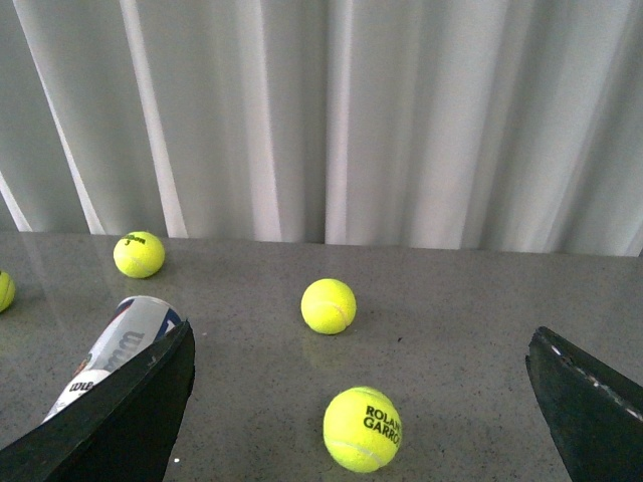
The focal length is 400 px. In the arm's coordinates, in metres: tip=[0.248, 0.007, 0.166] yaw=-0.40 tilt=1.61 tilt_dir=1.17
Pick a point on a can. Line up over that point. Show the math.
Can: pixel (116, 346)
Going straight down, the gripper lands: below the picture
Offset right in the picture ~ -0.203 m
Offset up in the picture ~ 0.201 m
Picture right, in the arm's axes = (cos(yaw), sin(yaw)) = (cos(-0.40), sin(-0.40)) = (0.921, -0.389)
Picture up, in the arm's axes = (-sin(yaw), cos(yaw)) = (0.389, 0.921)
Move = offset right * picture right + offset up * picture up = -0.203 * (0.921, -0.389) + 0.201 * (0.389, 0.921) = (-0.109, 0.264) m
Target = tip + move = (0.248, 0.007) + (-0.109, 0.264) = (0.139, 0.271) m
Length of the move = sqrt((-0.109)**2 + 0.264**2) = 0.286 m
Lined up before moving (within 0.02 m)? 0.286 >= 0.02, so no
